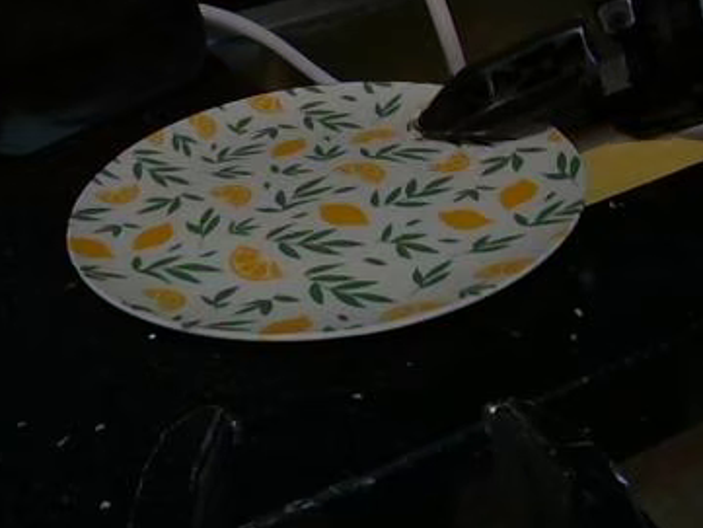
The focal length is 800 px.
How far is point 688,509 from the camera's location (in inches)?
13.13

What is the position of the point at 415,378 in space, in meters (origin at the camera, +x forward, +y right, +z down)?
(0.221, 0.019, 0.032)

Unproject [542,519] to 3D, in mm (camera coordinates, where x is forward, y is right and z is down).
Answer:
(87, 22, 28)

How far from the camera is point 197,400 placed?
0.726 feet

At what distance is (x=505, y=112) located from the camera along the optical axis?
0.32 metres

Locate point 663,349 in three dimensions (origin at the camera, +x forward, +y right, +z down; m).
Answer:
(0.224, 0.088, 0.024)

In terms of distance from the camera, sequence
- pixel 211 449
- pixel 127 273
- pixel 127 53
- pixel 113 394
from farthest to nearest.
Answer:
pixel 127 53, pixel 127 273, pixel 113 394, pixel 211 449

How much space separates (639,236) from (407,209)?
8.0 centimetres

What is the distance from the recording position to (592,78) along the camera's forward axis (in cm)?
30.4

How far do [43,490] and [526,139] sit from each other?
0.22 m

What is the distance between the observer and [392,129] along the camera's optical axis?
1.160 feet

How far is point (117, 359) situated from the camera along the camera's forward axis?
240 mm

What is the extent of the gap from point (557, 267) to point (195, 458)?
0.636 ft

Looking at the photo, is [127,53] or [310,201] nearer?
[310,201]

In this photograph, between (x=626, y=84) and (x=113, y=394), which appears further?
(x=626, y=84)

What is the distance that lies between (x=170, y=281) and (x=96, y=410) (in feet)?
0.19

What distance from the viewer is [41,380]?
0.23 m

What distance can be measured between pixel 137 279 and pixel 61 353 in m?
0.04

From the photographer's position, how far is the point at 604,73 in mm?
302

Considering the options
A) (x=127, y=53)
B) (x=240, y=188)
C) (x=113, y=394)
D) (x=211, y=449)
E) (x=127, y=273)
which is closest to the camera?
(x=211, y=449)

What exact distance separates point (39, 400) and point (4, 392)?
13 millimetres

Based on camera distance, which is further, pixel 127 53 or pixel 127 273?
pixel 127 53

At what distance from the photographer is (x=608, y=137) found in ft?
1.07
